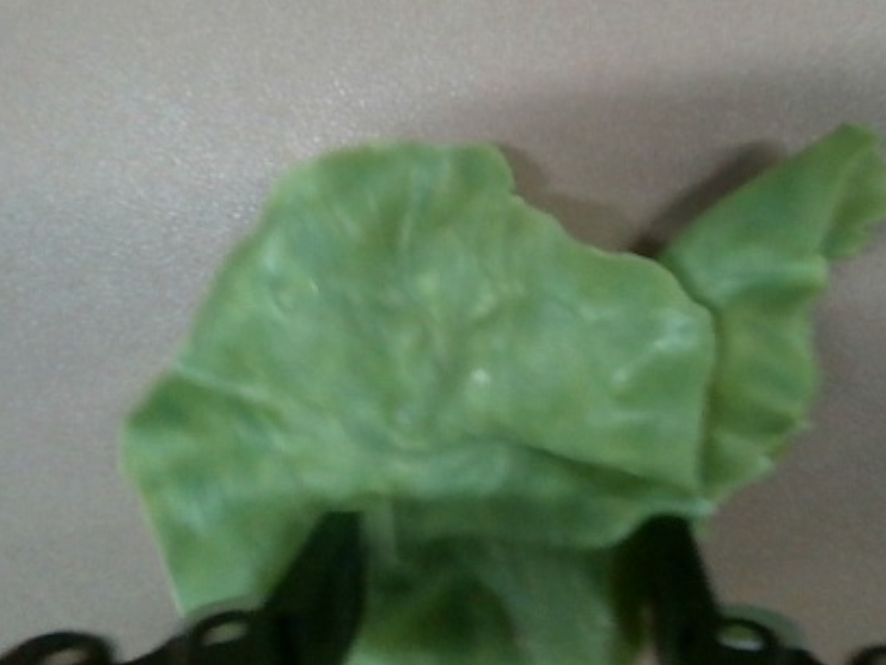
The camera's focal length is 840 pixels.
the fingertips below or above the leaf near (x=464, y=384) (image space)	Below.
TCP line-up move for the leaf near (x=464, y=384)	0.2 inches to the left, 1.8 inches up.
